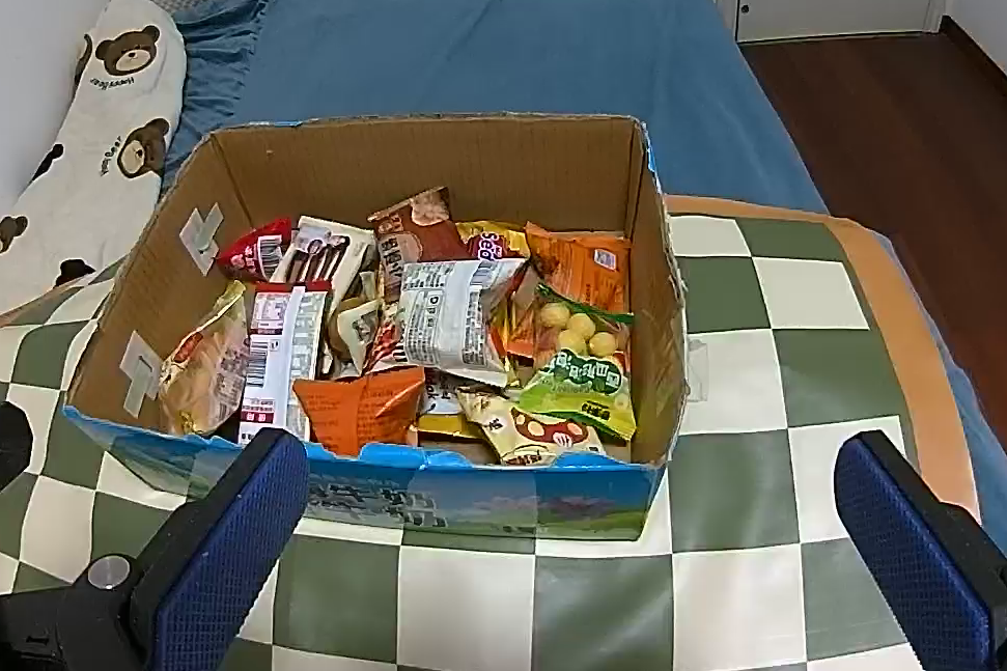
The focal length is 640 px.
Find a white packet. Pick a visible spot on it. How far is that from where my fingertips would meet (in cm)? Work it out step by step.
Where the fingertips would meet: at (574, 423), depth ≈ 12.9 cm
White packet: at (455, 320), depth ≈ 34.9 cm
Ahead = object depth - fingertip depth = 34.9 - 12.9 = 22.0 cm
Right of the fingertips ≈ -6.4 cm
Down from the fingertips ≈ 0.5 cm
Total distance = √(ahead² + right² + down²) = √(22.0² + (-6.4)² + 0.5²) = 22.9 cm
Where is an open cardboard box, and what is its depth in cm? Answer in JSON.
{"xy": [658, 274], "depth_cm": 36.0}
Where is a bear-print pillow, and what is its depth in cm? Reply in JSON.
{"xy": [98, 129], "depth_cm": 106.5}
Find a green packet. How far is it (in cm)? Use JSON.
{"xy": [585, 378], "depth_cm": 35.1}
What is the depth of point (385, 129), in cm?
42.7
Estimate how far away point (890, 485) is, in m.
0.09
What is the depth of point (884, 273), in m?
0.46
